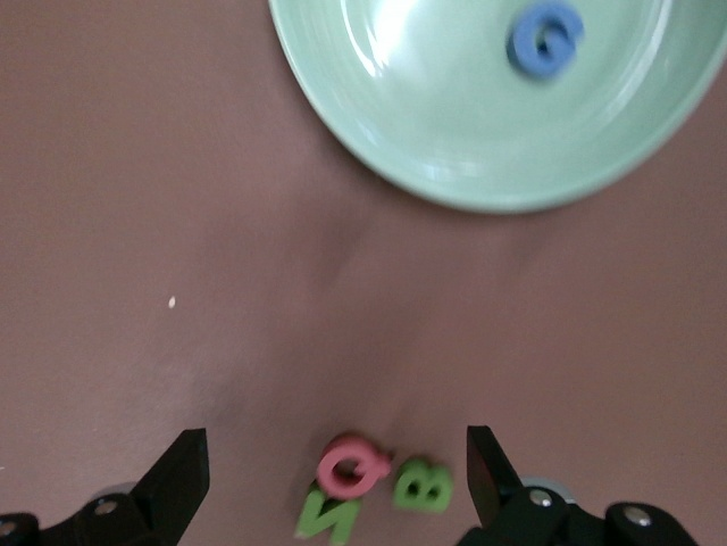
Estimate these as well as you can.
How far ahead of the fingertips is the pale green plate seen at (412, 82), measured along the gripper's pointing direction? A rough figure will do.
6 cm along the approach axis.
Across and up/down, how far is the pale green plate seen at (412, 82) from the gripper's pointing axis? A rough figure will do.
The gripper should go 3 cm right and 14 cm up.
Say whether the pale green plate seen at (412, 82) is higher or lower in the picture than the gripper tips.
The pale green plate seen at (412, 82) is higher in the picture.
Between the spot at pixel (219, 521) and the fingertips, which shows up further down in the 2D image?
In the 2D image, the spot at pixel (219, 521) appears further down.
